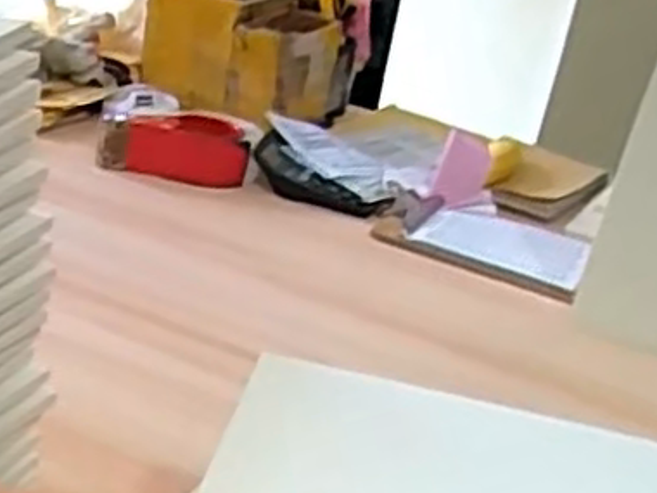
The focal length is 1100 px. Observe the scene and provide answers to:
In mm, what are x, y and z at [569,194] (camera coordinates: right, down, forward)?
(256, -53, 1276)

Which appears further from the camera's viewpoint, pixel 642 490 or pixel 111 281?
pixel 111 281

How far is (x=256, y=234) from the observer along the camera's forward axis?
1115mm

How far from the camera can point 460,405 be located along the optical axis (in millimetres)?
508

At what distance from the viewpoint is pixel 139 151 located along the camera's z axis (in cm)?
120.4

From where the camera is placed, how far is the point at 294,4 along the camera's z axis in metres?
1.417

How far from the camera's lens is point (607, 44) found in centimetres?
213.3

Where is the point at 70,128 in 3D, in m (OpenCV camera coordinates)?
(-0.300, -0.137, 1.263)

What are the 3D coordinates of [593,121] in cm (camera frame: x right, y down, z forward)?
(47.8, -22.4, 219.2)

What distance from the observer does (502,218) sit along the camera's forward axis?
3.946 ft

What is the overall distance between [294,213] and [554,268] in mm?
263

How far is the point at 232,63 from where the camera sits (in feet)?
4.331

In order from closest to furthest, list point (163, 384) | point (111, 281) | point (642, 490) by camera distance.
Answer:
point (642, 490)
point (163, 384)
point (111, 281)

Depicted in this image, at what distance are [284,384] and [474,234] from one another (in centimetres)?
67.6

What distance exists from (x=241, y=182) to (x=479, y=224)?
0.252 m

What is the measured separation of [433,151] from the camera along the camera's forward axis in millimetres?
1353

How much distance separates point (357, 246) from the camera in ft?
3.652

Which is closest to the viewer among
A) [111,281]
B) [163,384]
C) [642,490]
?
[642,490]

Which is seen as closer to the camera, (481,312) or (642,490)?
(642,490)

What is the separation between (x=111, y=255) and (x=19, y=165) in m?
0.447

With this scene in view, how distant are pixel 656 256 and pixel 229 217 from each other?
1.328ft

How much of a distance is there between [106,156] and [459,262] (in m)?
0.395
